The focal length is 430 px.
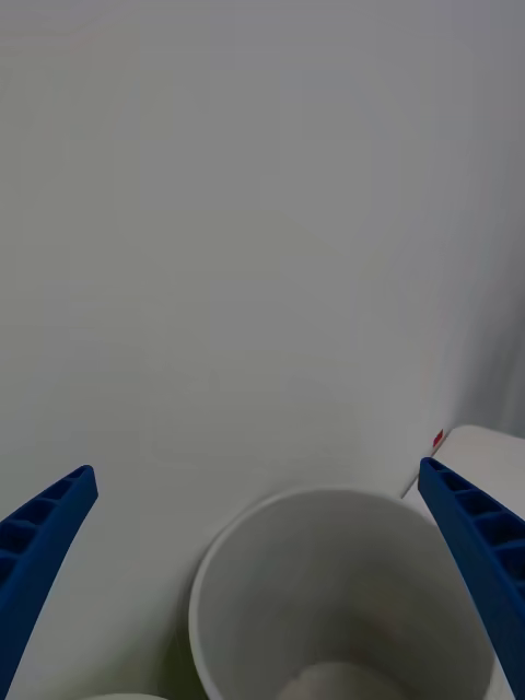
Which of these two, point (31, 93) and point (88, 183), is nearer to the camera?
point (31, 93)

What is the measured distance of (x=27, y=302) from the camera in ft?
0.685

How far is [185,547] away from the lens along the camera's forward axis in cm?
32.6

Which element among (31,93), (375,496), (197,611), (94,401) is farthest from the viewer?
(375,496)

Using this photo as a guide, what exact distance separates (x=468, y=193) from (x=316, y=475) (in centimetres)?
45.0

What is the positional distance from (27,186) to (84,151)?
0.112 ft

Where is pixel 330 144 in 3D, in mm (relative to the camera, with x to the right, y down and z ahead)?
(58, -172, 355)

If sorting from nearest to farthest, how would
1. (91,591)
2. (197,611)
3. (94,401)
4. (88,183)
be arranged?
(88,183) → (94,401) → (91,591) → (197,611)

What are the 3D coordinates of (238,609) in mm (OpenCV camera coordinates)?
(-18, 213, 353)

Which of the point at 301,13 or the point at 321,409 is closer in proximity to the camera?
the point at 301,13

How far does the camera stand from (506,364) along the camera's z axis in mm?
969

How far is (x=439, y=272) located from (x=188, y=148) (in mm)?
438

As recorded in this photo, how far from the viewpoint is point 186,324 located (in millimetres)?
284

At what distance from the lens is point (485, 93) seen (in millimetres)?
564

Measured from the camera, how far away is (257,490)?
38.2cm

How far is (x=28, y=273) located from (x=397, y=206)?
0.383 meters

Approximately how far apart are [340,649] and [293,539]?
129 millimetres

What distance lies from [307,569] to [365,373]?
0.213 metres

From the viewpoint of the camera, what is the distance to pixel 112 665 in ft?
0.966

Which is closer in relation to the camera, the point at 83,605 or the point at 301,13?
the point at 83,605

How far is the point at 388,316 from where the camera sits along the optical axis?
500mm

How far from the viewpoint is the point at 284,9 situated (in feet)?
0.935

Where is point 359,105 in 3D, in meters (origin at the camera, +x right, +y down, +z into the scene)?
(0.086, -0.215, 0.371)
